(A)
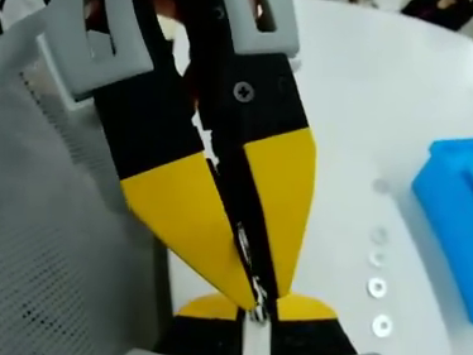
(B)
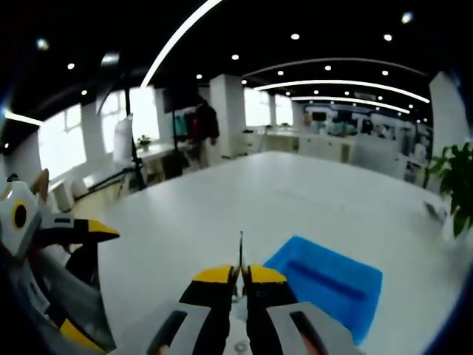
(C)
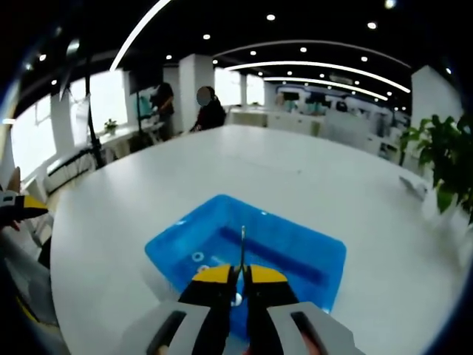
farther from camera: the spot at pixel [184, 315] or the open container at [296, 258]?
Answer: the open container at [296, 258]
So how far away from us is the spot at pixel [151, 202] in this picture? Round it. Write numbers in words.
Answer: twenty-eight centimetres
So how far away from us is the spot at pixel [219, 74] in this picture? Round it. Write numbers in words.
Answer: three hundred ninety-nine centimetres
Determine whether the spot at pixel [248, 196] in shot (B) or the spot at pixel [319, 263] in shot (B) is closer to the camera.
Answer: the spot at pixel [319, 263] in shot (B)
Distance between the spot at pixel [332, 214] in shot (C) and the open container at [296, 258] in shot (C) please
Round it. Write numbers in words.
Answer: fourteen centimetres
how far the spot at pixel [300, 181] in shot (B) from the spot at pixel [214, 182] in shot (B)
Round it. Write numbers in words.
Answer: thirty-four centimetres
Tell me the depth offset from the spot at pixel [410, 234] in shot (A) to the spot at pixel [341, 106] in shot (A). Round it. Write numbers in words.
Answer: ten centimetres
